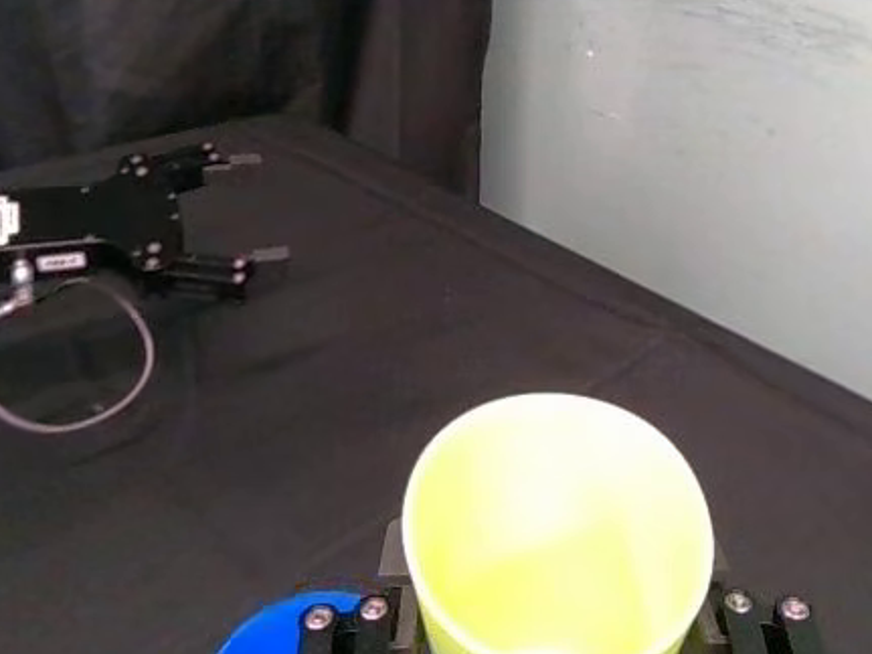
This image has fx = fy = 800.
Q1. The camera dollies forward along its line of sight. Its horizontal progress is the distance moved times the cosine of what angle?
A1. about 34 degrees

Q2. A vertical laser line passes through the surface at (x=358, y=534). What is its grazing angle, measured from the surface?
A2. about 90 degrees

